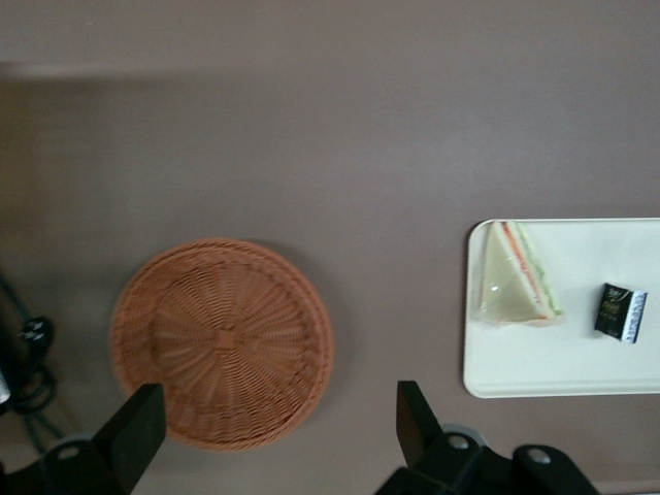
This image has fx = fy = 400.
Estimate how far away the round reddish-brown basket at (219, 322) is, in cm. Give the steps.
True span ≈ 29.5 cm
Edges: (145, 264), (302, 421)
Apparent span = √((302 − 145)² + (421 − 264)²) = 222 px
Distance from the camera = focal length × true span / apparent span = 400 × 29.5 / 222 = 53.2 cm
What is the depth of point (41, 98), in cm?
53.0
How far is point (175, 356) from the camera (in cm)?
57.0
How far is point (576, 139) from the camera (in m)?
0.557
